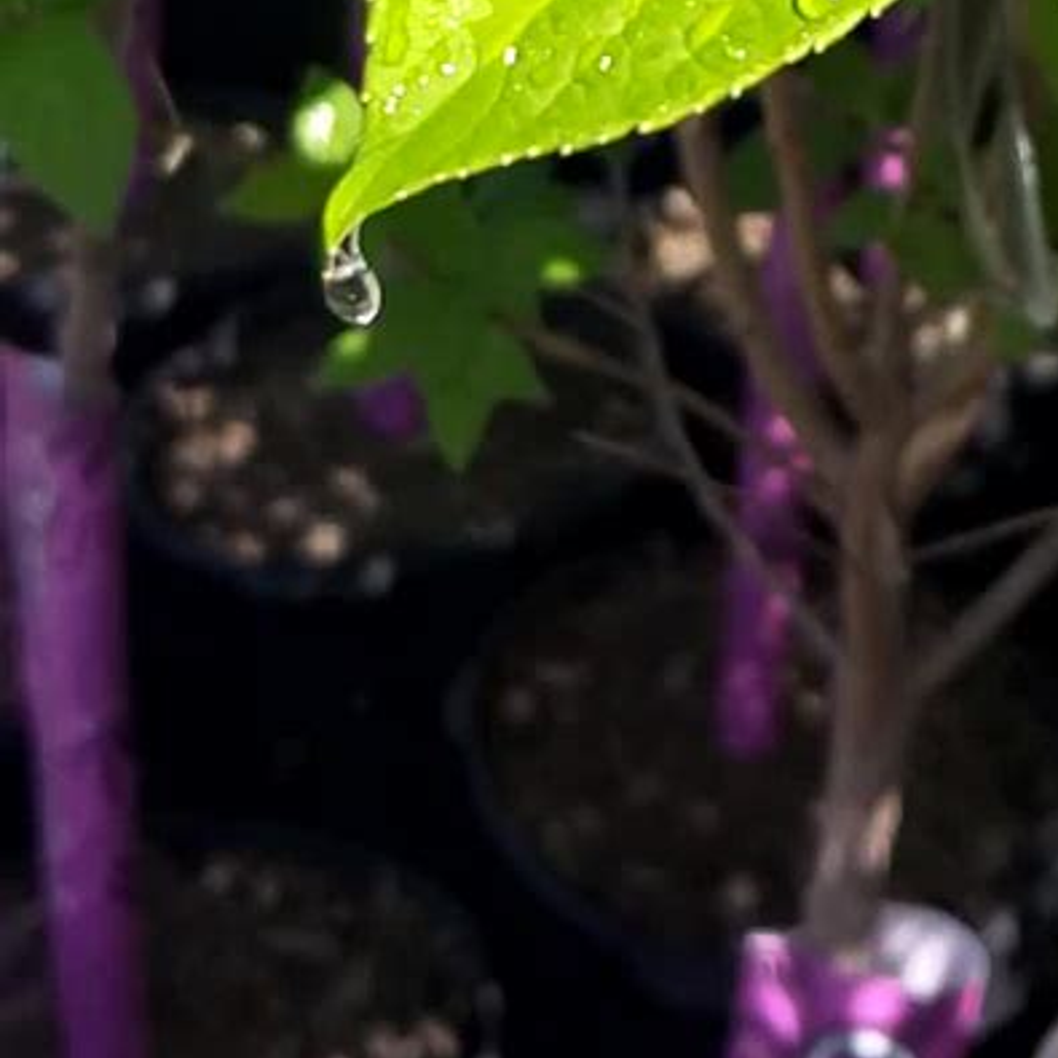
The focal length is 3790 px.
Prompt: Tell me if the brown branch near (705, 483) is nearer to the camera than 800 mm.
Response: no

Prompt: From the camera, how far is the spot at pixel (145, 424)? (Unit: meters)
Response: about 1.964 m

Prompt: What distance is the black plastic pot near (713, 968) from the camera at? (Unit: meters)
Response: about 1.626 m

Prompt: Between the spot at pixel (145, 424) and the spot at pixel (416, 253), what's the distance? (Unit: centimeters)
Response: about 55.1 cm

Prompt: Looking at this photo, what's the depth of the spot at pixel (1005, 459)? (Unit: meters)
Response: about 1.917 m

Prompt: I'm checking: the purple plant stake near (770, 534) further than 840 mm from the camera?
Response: yes

